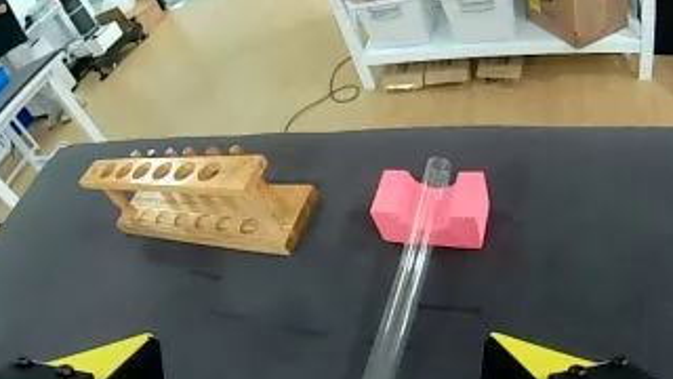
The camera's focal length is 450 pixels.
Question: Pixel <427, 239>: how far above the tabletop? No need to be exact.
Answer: Roughly 16 mm

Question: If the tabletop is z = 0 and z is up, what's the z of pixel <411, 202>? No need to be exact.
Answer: Roughly 27 mm

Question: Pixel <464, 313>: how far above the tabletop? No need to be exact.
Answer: Roughly 0 mm

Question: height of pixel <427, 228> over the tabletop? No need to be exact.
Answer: Roughly 19 mm

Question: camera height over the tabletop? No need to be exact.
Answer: Roughly 277 mm

